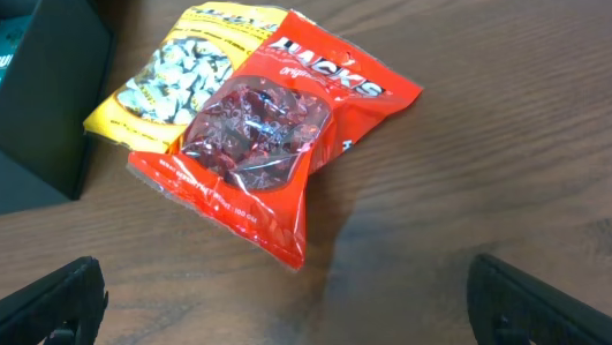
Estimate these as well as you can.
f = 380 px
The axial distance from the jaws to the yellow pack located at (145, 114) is 169 mm.
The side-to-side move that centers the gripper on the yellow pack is 92 mm to the left.
